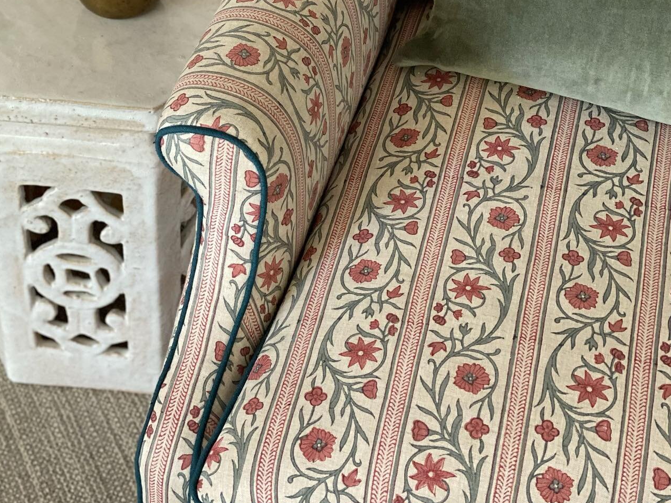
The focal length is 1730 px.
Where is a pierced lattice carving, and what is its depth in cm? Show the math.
Location: (74, 268)
Endpoints: (63, 190), (87, 351)
Size in the image = √((87 − 63)² + (351 − 190)²) = 163 px
Real size ≈ 16.3 cm
Depth = focal length × real size ÷ size in the image = 1730 × 16.3 ÷ 163 = 173.0 cm
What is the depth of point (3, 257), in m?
1.71
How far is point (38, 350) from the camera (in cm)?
180.1
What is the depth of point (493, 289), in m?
1.45
